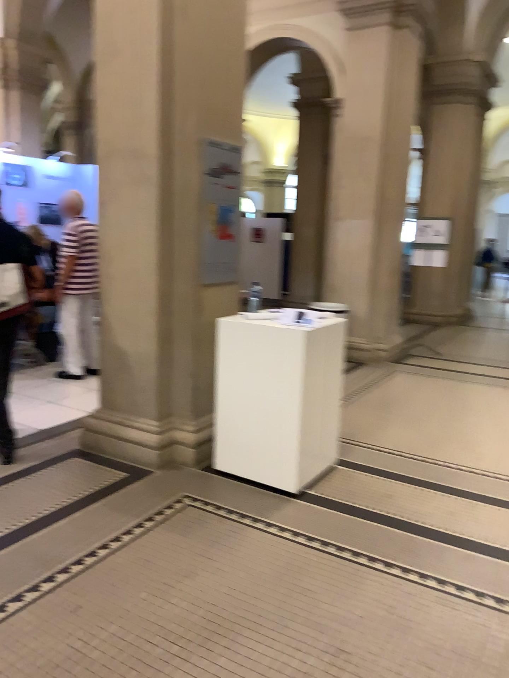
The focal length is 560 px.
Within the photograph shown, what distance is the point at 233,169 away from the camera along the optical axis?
3729 millimetres

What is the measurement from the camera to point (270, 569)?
257 centimetres

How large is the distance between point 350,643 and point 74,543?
4.54ft

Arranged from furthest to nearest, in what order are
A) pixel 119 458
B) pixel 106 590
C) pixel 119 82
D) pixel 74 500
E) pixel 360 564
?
1. pixel 119 458
2. pixel 119 82
3. pixel 74 500
4. pixel 360 564
5. pixel 106 590

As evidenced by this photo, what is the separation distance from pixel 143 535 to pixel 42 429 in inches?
62.0

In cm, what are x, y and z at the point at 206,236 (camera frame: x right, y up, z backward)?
(-32, 66, -368)

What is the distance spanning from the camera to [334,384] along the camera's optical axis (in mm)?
3490

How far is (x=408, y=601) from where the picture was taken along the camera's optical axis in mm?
2381

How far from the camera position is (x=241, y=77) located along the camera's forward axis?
3.75 m

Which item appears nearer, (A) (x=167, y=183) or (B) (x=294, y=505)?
(B) (x=294, y=505)

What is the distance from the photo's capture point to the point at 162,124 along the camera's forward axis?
342cm

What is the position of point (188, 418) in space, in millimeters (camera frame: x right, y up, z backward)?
(-443, -536, -3717)

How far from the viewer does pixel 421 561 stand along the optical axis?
2680 millimetres

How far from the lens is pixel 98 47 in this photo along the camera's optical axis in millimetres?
3531

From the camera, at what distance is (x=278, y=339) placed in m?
3.20

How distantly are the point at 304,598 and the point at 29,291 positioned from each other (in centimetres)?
250

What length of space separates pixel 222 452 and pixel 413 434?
168 centimetres

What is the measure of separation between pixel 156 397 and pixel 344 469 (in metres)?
1.32

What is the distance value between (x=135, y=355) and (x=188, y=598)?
5.77 ft

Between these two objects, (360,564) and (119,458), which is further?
(119,458)

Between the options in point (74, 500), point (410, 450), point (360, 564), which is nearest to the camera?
point (360, 564)

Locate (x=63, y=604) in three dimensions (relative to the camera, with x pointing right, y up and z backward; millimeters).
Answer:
(-778, -1082, -2289)

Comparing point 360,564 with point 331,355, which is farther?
point 331,355
